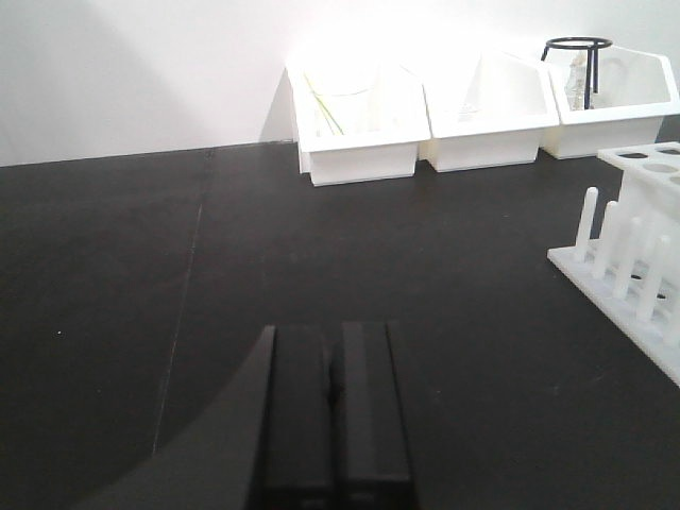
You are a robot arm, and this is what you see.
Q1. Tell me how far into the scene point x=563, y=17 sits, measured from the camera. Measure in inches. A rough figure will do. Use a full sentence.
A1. From where the picture was taken, point x=563, y=17 is about 32 inches away.

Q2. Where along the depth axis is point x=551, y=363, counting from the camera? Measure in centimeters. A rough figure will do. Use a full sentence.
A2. Measured from the camera, point x=551, y=363 is 35 centimeters away.

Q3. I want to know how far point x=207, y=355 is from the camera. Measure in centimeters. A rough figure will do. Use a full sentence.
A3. The distance from the camera to point x=207, y=355 is 38 centimeters.

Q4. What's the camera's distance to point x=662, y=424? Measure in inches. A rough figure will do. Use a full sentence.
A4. Point x=662, y=424 sits 12 inches from the camera.

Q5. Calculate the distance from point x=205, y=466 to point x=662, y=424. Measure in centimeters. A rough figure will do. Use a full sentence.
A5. The direct distance between point x=205, y=466 and point x=662, y=424 works out to 32 centimeters.

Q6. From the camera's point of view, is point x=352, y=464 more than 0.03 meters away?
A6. Yep.

